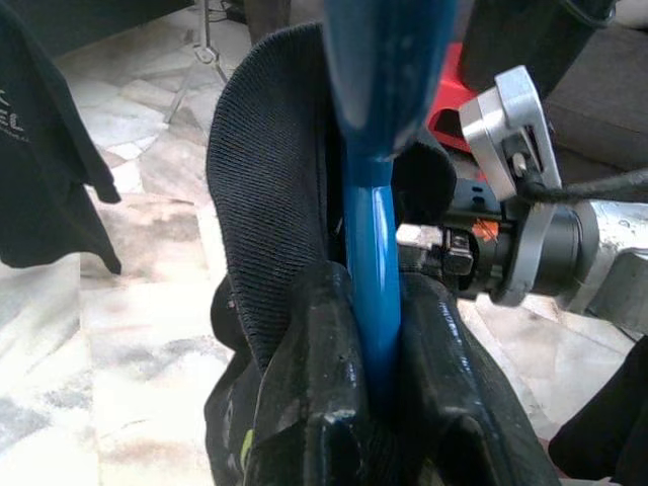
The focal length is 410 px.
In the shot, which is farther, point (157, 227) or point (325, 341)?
point (157, 227)

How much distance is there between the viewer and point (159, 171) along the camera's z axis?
1.315m

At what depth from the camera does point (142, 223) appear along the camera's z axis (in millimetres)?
1170

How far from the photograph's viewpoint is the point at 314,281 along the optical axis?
0.086 m

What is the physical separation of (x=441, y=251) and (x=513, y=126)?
6.8 cm

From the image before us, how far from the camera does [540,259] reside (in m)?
0.200

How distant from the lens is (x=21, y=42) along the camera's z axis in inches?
20.81

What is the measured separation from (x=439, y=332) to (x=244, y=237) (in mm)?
50

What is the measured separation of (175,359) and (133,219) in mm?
471

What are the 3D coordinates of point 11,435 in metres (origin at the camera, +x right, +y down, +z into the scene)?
(-0.622, 0.380, 0.806)

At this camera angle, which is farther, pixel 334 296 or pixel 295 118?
pixel 295 118

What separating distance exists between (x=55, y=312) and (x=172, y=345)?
11.95 inches

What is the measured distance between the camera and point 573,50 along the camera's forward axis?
2.845ft

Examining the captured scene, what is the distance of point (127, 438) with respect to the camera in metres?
0.814

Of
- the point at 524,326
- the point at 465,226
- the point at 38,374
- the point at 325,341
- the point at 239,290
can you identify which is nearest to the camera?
the point at 325,341

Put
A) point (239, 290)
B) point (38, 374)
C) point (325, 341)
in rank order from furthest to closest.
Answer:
point (38, 374)
point (239, 290)
point (325, 341)

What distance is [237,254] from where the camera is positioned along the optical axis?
94 millimetres

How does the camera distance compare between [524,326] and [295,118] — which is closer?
[295,118]

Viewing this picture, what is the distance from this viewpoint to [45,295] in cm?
100.2

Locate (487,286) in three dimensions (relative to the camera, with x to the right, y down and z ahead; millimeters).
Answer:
(81, 22, 210)

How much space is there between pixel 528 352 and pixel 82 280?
1.134 meters

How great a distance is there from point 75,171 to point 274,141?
75.2cm

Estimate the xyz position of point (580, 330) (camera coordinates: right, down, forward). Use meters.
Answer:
(0.661, 0.232, 1.075)
